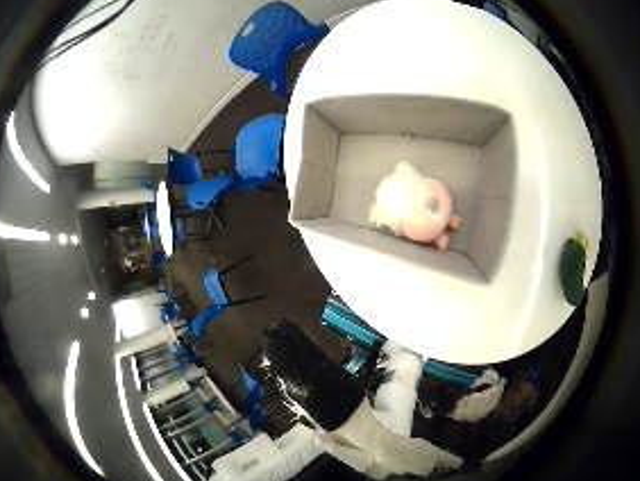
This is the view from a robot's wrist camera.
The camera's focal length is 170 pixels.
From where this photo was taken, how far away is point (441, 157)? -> Roughly 0.28 m.
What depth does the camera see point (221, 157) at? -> I'd say 1.95 m.
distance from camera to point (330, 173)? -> Its depth is about 0.37 m.
